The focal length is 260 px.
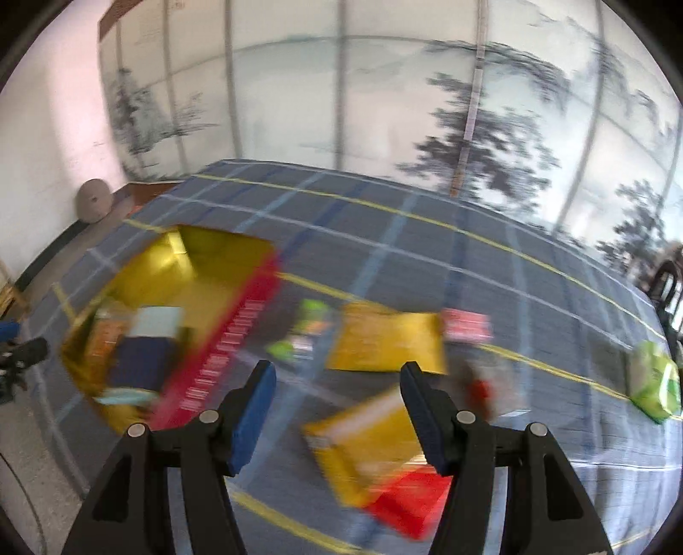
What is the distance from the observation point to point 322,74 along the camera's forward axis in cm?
74.0

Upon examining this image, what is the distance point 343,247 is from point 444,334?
7.06 inches

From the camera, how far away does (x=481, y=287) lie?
300 millimetres

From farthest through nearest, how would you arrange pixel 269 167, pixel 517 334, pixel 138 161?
1. pixel 138 161
2. pixel 269 167
3. pixel 517 334

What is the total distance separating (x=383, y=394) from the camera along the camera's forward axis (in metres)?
0.189

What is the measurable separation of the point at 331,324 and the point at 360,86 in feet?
3.065

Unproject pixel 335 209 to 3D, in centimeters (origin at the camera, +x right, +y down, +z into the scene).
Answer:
(-0.2, -14.2, 41.9)

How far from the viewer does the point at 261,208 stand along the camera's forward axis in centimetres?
42.3

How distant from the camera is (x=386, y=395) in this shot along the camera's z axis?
0.187m

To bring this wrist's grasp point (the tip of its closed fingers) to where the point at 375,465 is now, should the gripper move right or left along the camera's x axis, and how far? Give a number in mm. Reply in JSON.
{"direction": "right", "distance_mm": 25}

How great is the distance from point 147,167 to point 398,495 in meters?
2.124

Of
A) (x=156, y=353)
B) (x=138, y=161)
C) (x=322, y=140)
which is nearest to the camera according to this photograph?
(x=156, y=353)

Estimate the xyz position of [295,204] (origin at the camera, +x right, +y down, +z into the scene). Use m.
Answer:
(-0.071, -0.156, 0.431)

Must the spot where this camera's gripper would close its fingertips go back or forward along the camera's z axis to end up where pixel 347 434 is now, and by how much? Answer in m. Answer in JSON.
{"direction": "forward", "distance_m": 0.041}

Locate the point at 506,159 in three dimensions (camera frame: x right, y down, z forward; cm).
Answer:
(60.3, -48.4, 69.4)

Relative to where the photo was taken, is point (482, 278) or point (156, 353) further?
point (482, 278)

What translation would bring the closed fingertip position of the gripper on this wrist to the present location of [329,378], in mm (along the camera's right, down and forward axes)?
(-7, 35, 89)

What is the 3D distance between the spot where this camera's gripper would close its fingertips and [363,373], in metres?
0.100

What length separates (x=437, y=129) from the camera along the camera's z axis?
0.736 m

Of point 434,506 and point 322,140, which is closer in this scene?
point 434,506

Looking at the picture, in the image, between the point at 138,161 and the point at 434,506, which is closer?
the point at 434,506

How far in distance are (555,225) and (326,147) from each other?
1026mm

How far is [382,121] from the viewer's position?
80.7cm

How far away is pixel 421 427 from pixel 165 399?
0.542 ft

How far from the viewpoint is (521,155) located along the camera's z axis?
2.168 ft

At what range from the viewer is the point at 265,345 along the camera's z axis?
239 millimetres
